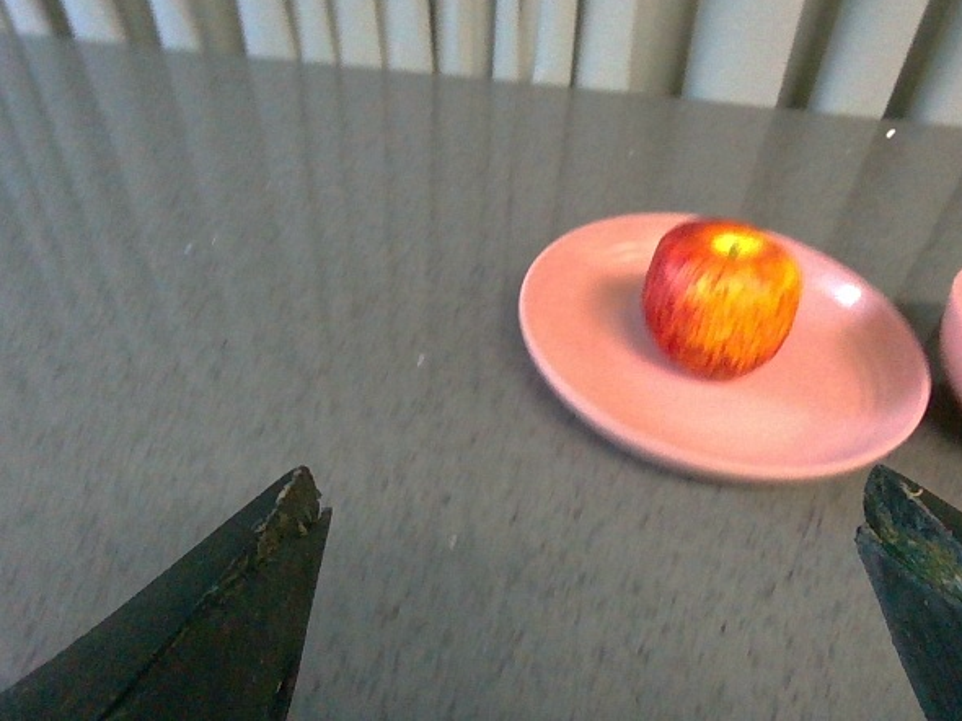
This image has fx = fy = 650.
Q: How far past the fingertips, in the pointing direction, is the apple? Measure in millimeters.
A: 170
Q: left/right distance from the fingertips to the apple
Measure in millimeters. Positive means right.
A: 77
